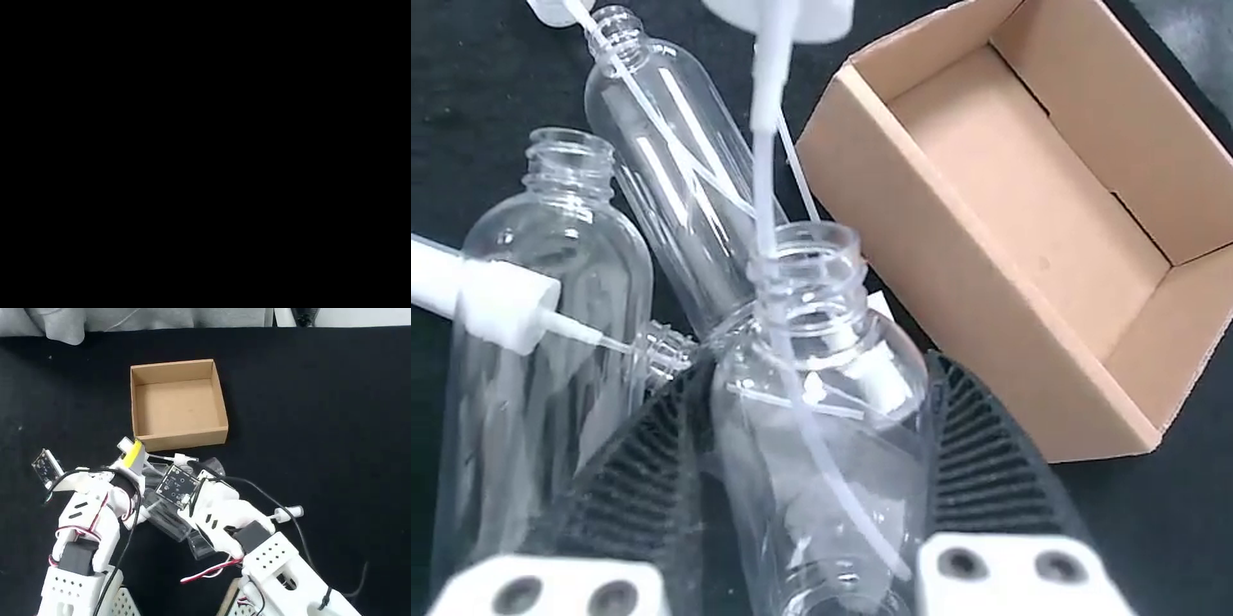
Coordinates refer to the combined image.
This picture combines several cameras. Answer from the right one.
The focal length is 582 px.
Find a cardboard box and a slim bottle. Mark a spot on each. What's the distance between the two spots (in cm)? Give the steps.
Cardboard box: pixel (951, 245), depth ~ 18.7 cm
Slim bottle: pixel (674, 154), depth ~ 17.9 cm
Offset in the image plane ~ 9.1 cm
Depth offset = 18.7 - 17.9 = 0.8 cm
Distance = sqrt(offset in the image plane**2 + depth offset**2) = sqrt(9.1**2 + 0.8**2) = 9.1 cm
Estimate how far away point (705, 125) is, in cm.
18.3
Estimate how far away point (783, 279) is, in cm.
10.3
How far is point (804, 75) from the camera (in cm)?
24.9
